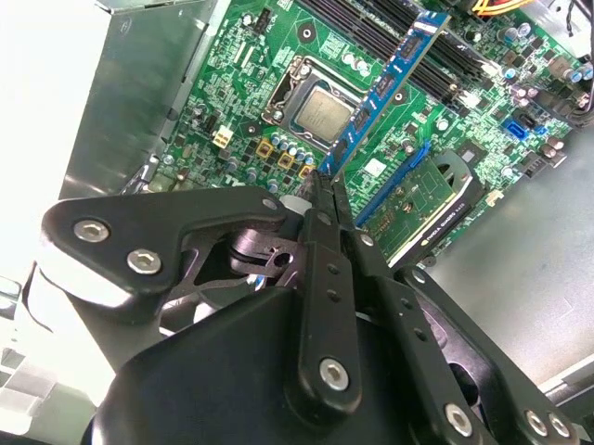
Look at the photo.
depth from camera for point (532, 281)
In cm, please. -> About 23.9 centimeters
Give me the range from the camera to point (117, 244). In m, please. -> About 0.074 meters
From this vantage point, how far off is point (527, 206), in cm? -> About 26.9 centimeters
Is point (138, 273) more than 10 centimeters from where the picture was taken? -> No
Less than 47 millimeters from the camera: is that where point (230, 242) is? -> No
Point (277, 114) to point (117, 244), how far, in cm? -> About 20.4 centimeters
